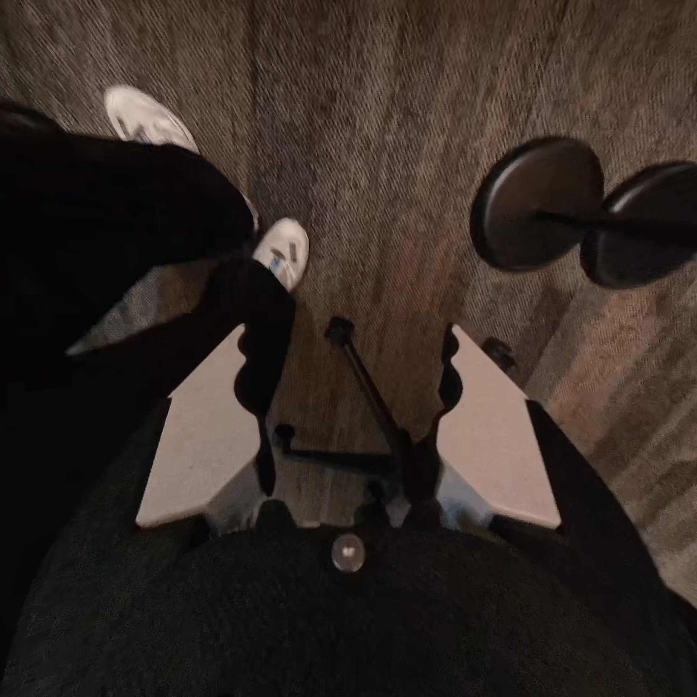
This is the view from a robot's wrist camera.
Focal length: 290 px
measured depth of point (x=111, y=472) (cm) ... 6.6
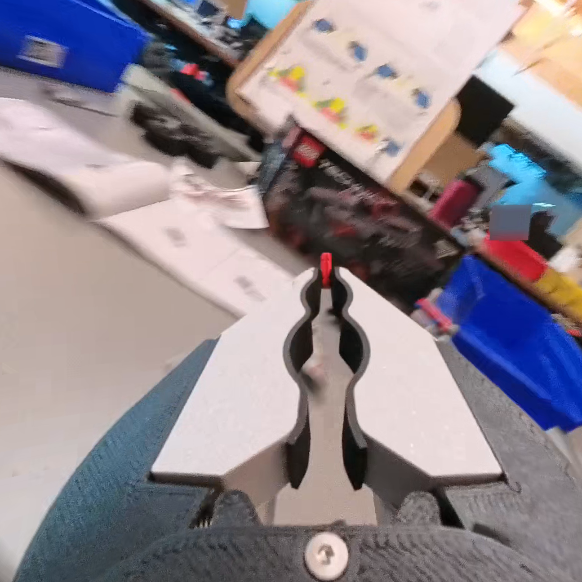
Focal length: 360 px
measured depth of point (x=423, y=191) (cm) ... 216.0
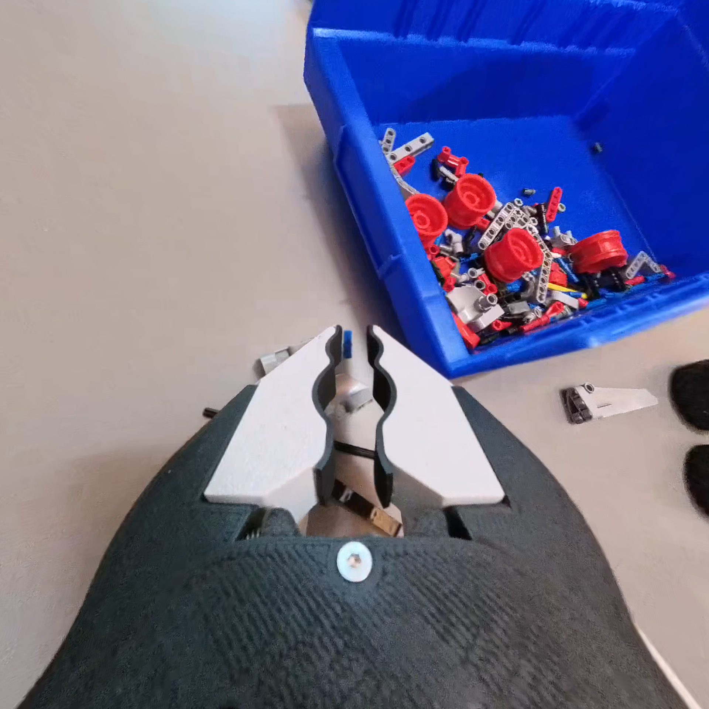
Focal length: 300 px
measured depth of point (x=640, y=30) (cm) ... 23.0
